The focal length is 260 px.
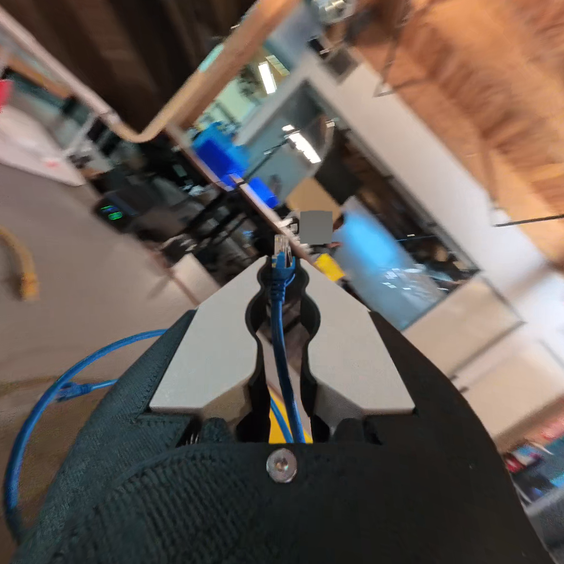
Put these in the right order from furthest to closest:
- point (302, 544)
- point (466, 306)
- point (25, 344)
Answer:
point (466, 306)
point (25, 344)
point (302, 544)

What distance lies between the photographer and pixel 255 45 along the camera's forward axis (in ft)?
8.61

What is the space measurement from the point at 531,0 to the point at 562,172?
171.1 centimetres

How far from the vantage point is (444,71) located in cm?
313.2

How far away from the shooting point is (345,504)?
45 millimetres

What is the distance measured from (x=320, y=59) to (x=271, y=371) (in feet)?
14.57

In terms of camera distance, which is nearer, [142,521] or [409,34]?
[142,521]

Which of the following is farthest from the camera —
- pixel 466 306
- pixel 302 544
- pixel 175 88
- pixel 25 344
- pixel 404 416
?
pixel 466 306

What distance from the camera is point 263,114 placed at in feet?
12.58

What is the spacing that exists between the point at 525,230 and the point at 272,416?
4514 millimetres

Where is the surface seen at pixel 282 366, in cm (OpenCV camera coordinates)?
(0.1, 4.1, 12.6)

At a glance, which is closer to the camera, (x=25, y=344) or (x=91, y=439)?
(x=91, y=439)

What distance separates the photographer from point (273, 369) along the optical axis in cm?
68.5

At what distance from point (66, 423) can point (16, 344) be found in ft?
0.33

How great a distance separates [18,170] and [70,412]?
458 millimetres

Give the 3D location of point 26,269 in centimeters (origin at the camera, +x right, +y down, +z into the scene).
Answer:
(-33.0, -1.5, 34.3)

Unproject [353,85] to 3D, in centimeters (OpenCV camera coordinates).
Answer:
(99.5, -271.5, 362.0)

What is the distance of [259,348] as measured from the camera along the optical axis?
3.15 inches

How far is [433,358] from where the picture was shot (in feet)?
12.94

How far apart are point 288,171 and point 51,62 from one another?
3802 mm

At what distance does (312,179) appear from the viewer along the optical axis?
1.74 m

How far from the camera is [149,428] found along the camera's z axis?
0.06m

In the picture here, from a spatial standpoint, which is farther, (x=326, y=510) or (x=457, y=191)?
(x=457, y=191)
